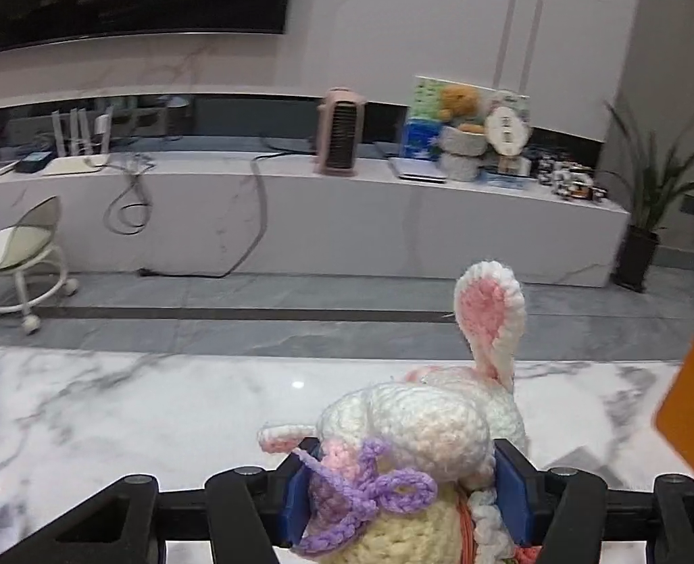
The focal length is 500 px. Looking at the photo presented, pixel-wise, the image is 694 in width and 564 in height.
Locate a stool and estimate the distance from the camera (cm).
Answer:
(18,256), 107.1 cm

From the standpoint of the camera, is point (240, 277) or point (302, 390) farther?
point (240, 277)

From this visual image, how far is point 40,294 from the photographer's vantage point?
3.953ft

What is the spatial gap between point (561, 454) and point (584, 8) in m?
1.645

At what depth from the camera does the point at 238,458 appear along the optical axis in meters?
0.360

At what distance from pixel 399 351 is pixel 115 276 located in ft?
2.831

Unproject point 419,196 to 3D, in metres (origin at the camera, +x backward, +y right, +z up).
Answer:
(-1.430, 0.206, 0.248)

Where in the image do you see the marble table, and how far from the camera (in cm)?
(135, 406), 39.6 cm

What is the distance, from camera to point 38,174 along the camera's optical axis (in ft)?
4.154

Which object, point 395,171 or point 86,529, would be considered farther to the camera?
point 395,171

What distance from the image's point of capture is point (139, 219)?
4.417 ft

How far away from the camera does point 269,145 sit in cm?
162.1

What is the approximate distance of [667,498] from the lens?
0.248 feet

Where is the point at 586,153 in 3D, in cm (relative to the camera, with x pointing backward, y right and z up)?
(-169.8, 87.9, 50.0)

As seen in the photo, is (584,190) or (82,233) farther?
(584,190)

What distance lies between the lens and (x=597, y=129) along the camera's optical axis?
1647mm

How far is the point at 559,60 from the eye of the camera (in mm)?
1517

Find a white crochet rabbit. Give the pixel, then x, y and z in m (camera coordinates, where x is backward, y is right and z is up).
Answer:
[413, 431], at (-0.113, 0.015, -0.035)

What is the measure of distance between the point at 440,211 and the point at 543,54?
27.29 inches

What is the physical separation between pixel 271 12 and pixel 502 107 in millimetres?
783
